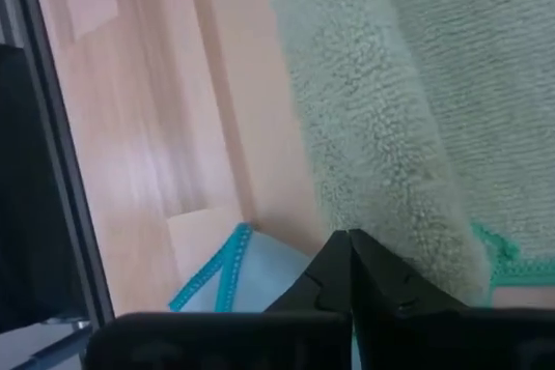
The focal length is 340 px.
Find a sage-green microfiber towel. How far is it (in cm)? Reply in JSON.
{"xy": [386, 188], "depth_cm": 11.6}
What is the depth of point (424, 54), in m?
0.109
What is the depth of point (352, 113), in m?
0.118
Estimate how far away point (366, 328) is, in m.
0.080
